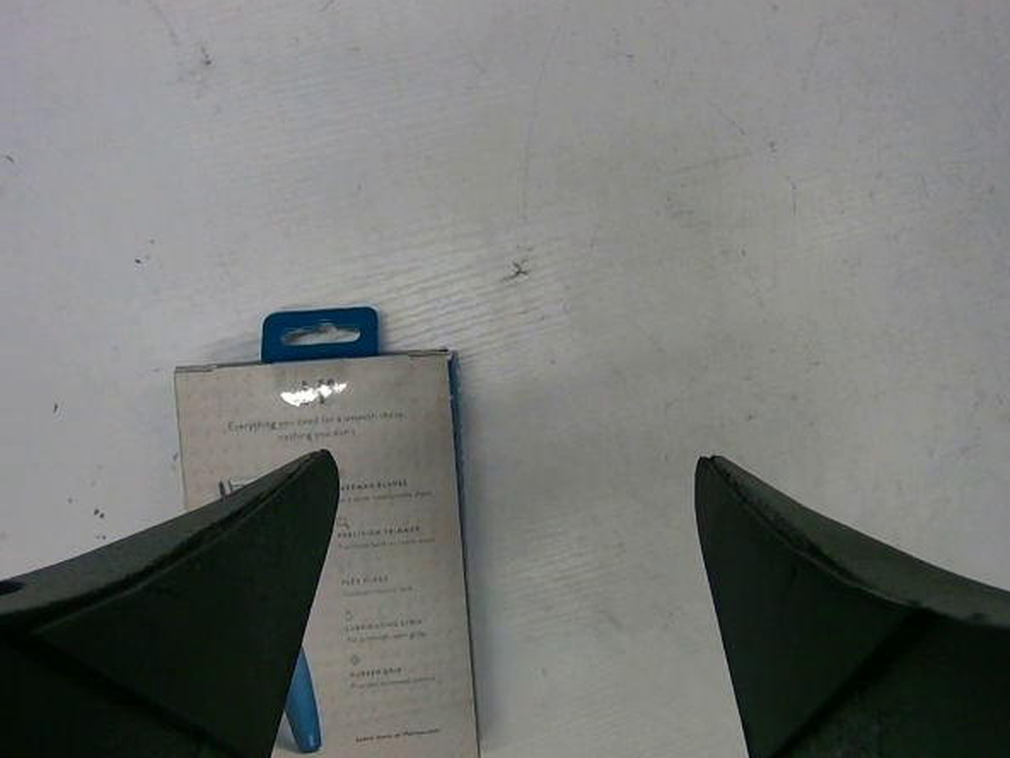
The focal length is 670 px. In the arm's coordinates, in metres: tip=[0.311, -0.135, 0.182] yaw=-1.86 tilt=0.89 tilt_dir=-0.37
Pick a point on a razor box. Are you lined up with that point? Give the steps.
Razor box: at (365, 535)
Spot straight below the gripper: (500, 426)
Offset right in the picture ≈ -0.057 m
Offset up in the picture ≈ -0.044 m
Picture right, in the arm's axes = (cos(yaw), sin(yaw)) = (cos(-1.86), sin(-1.86)) = (-0.285, -0.958)
Picture up, in the arm's axes = (-sin(yaw), cos(yaw)) = (0.958, -0.285)
Move = offset right × picture right + offset up × picture up = -0.057 × (-0.285, -0.958) + (-0.044) × (0.958, -0.285) = (-0.026, 0.067) m
Target = tip + move = (0.311, -0.135) + (-0.026, 0.067) = (0.285, -0.068) m
Length of the move = √((-0.026)² + 0.067²) = 0.072 m
Lined up (within 0.02 m)? 0.072 ≥ 0.02, so no
